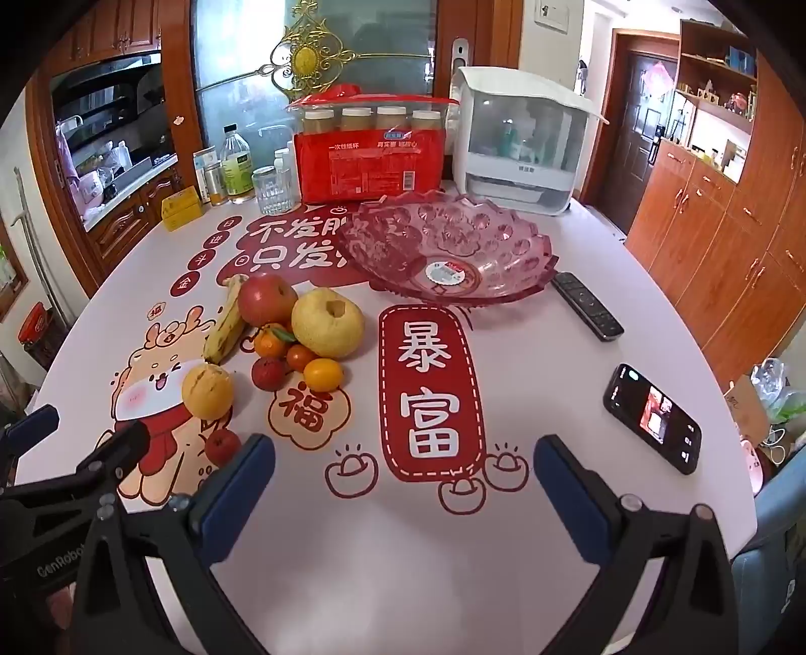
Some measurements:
the phone at 633,399 camera range: 28 cm
the small orange fruit at 323,374 width (real): 4 cm
the small orange fruit at 323,374 camera range: 27 cm
